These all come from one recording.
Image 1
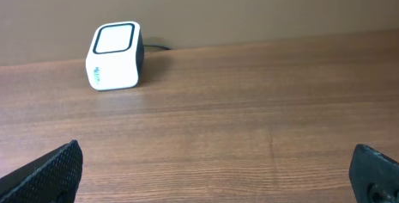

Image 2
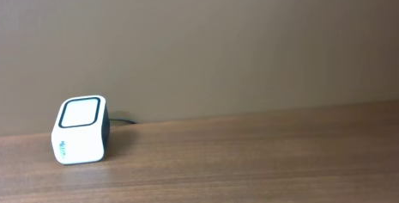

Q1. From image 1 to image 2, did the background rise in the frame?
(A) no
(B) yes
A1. A

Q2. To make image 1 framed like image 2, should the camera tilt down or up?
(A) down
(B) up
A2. B

